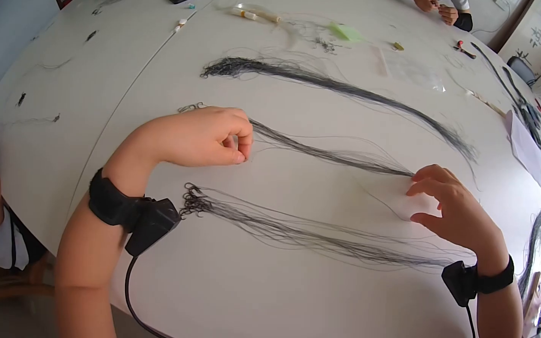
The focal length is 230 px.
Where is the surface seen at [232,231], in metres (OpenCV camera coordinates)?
(-0.045, 0.072, 0.263)

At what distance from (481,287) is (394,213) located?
0.17m

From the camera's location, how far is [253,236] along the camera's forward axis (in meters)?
0.26

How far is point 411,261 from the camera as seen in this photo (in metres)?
0.25

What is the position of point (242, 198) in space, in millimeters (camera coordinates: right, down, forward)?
(-34, 35, 278)

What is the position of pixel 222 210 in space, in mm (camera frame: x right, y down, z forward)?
(-58, 49, 271)

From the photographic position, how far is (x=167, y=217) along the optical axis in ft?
0.65

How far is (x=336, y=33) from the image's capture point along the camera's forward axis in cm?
41.3

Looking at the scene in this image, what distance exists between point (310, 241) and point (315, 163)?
0.10 m

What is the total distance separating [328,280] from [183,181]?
21.7cm

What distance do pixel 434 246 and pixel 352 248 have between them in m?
0.14

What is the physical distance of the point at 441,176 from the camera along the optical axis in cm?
23.3

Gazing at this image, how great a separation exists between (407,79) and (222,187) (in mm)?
390

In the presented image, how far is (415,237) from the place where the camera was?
26.5 centimetres

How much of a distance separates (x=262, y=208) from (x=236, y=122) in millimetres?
106

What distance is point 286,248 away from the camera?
25.7 cm

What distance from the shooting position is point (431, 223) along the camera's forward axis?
238 millimetres

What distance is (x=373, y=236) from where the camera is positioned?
26.6 cm
